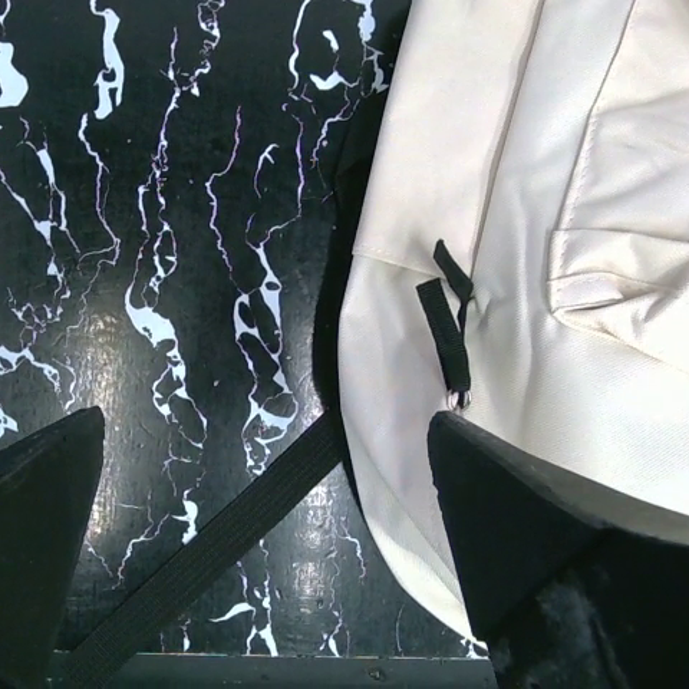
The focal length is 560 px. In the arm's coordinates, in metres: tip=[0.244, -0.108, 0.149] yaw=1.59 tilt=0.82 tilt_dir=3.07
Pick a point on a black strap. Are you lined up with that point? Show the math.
Black strap: pixel (227, 530)
Spot straight below the gripper: (242, 373)
Offset right in the picture ~ -0.007 m
Offset up in the picture ~ -0.083 m
Picture right, in the arm's axes = (cos(yaw), sin(yaw)) = (cos(1.59), sin(1.59)) = (-0.019, 1.000)
Picture up, in the arm's axes = (-sin(yaw), cos(yaw)) = (-1.000, -0.019)
Move = offset right * picture right + offset up * picture up = -0.007 * (-0.019, 1.000) + (-0.083) * (-1.000, -0.019) = (0.083, -0.005) m
Target = tip + move = (0.244, -0.108) + (0.083, -0.005) = (0.327, -0.113) m
Length of the move = sqrt(0.083**2 + (-0.005)**2) = 0.083 m
Lined up (within 0.02 m)? 0.083 >= 0.02, so no
